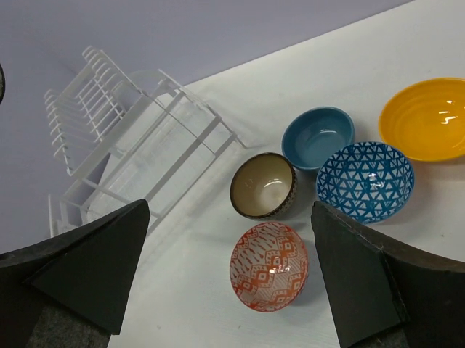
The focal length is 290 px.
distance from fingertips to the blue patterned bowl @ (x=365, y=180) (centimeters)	31.8
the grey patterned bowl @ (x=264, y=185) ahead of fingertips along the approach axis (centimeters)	21.9
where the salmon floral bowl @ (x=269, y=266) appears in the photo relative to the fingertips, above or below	below
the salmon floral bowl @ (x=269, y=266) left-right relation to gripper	right
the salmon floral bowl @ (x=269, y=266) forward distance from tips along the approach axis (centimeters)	8.4
